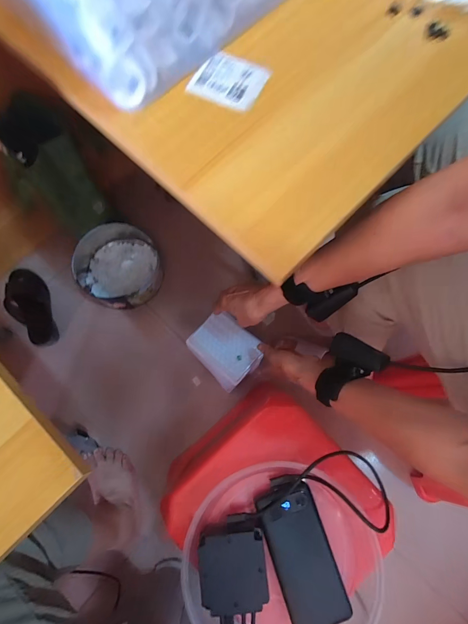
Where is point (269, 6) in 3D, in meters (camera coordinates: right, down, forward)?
(0.031, -0.266, 0.299)

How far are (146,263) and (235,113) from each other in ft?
1.776

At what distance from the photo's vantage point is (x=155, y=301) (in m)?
0.758

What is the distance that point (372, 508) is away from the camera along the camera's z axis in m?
0.384

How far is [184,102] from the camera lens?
27.2 cm

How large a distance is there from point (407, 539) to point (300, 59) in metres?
0.801

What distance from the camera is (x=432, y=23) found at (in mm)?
294

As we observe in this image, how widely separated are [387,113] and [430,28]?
0.318 feet

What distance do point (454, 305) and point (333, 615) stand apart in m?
0.384

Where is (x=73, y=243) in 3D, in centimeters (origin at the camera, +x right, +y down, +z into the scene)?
(-40.6, -16.5, 79.3)

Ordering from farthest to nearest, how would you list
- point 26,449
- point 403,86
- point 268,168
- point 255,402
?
point 255,402 > point 403,86 > point 268,168 > point 26,449

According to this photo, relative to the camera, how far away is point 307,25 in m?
0.303

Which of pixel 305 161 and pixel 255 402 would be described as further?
pixel 255 402

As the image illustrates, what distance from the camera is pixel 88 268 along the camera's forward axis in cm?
78.8

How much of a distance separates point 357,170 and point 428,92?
10.6 cm

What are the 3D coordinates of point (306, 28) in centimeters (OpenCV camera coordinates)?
(6.5, -25.0, 30.2)

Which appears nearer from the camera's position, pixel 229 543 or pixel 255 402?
pixel 229 543

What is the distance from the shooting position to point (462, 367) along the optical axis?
1.065 ft

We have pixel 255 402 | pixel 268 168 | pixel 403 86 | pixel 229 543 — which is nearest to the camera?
pixel 268 168

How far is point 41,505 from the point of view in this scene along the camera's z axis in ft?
0.581

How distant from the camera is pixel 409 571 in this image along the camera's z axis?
1.910ft

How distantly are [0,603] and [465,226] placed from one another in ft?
1.668

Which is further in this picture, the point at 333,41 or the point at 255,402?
the point at 255,402
